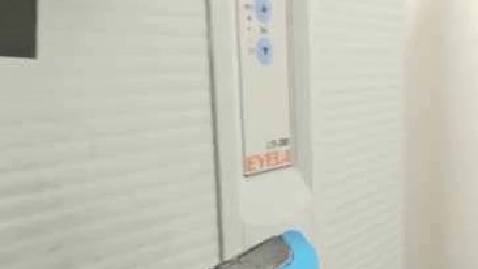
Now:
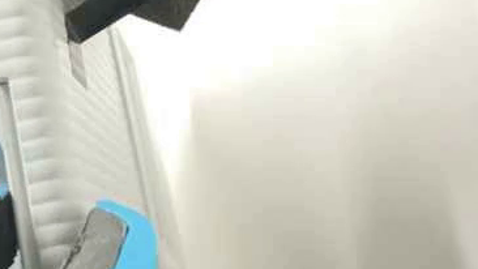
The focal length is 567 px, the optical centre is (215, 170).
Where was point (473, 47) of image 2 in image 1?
out of view
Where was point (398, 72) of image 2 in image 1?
out of view
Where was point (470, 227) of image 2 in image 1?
out of view
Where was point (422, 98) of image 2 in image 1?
out of view
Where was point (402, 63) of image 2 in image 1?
out of view
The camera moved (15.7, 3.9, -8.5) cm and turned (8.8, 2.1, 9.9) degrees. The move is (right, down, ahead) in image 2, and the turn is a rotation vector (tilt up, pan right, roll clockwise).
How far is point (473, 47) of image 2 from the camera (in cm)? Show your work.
Same point in image 1: out of view, so can't triangulate
Depth by eye ~ 32.1 cm
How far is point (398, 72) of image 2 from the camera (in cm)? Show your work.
Same point in image 1: out of view, so can't triangulate
Depth by eye ~ 33.9 cm
